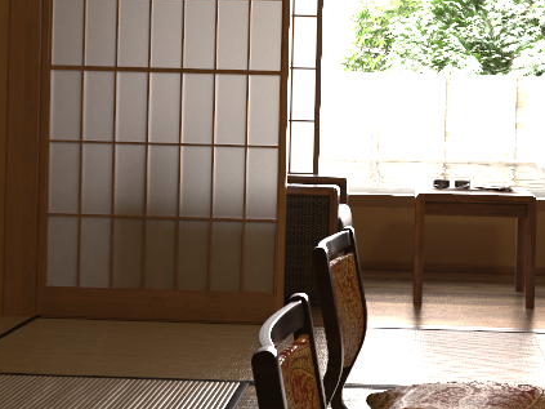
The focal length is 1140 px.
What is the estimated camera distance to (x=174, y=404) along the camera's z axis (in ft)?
11.1

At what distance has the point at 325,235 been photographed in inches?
194

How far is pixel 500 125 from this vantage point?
12.1 meters

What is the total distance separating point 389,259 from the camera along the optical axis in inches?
245

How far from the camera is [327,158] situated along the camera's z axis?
38.3 ft

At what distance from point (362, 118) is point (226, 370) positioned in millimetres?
8642

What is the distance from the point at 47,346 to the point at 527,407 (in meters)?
2.00

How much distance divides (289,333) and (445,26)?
50.3ft

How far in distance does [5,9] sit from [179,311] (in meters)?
1.39

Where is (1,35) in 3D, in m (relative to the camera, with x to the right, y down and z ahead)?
(-1.08, -0.68, 4.66)

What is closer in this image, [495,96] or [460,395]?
[460,395]

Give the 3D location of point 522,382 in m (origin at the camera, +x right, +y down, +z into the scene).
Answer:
(0.80, 0.57, 3.66)

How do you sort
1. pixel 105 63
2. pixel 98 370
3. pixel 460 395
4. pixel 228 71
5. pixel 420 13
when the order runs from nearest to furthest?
1. pixel 460 395
2. pixel 98 370
3. pixel 228 71
4. pixel 105 63
5. pixel 420 13

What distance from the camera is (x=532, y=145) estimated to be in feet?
39.5

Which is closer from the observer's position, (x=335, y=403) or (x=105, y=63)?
(x=335, y=403)

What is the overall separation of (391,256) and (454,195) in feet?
4.06

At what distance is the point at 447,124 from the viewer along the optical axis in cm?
1215

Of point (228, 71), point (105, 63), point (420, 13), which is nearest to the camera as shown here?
point (228, 71)

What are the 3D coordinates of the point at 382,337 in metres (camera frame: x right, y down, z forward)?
(0.42, 0.50, 4.38)

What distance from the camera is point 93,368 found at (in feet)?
12.6

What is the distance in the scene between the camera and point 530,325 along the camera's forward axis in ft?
15.2

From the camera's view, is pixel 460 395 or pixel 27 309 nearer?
pixel 460 395

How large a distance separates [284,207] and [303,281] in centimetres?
48
